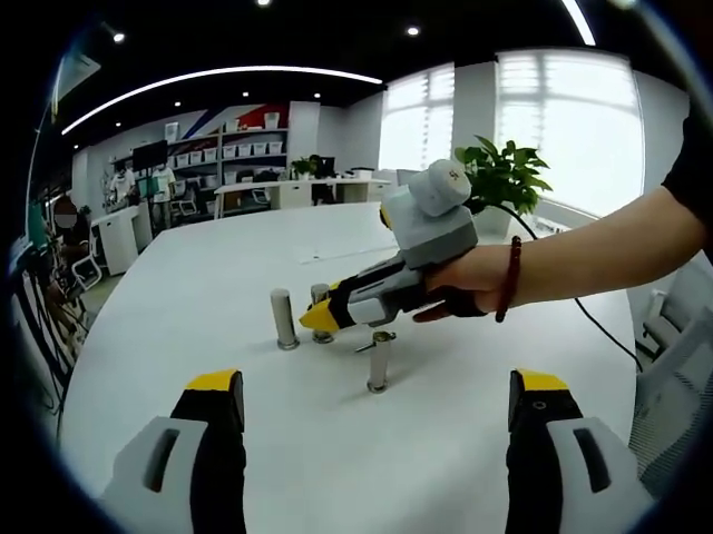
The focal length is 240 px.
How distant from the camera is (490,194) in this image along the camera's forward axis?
0.69 metres

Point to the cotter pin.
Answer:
(365, 347)

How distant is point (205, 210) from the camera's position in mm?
3724

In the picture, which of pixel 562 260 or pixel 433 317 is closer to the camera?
pixel 562 260

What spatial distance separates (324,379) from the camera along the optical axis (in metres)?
0.20

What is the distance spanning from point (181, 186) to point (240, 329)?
529.5 centimetres

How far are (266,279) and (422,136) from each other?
11.963 feet

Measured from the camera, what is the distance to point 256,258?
44.9 cm

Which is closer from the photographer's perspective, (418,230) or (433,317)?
(418,230)

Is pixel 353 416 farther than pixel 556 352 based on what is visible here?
No

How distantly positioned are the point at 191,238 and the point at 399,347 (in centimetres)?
69.1

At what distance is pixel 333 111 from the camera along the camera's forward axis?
4.86m

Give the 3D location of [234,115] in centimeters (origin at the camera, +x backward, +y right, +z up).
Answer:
(-374.6, -303.6, 345.6)

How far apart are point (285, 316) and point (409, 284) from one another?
12.5cm

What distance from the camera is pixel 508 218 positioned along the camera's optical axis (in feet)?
2.41

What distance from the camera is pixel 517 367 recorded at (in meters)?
0.21

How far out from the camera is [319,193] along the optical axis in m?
3.79

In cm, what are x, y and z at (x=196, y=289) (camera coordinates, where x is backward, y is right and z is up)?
(-31.8, -29.4, -3.3)
